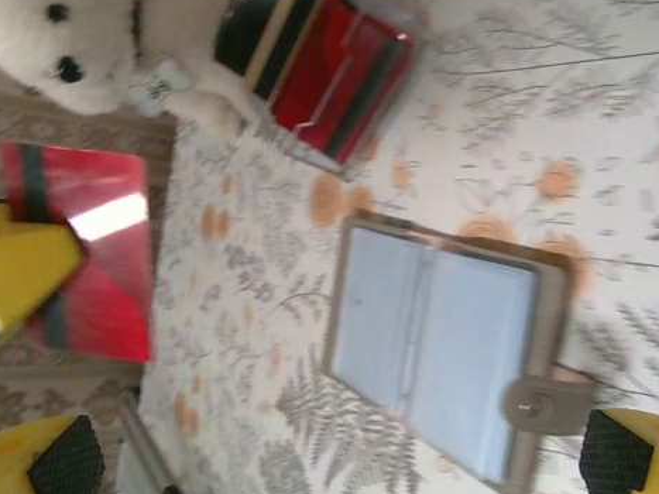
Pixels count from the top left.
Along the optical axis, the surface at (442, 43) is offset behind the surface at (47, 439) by 0.218 m.
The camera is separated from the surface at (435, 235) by 0.295 m.
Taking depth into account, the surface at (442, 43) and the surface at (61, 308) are 0.231 m apart.
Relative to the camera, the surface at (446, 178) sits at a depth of 0.290 m.
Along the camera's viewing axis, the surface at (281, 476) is 0.410 m out.
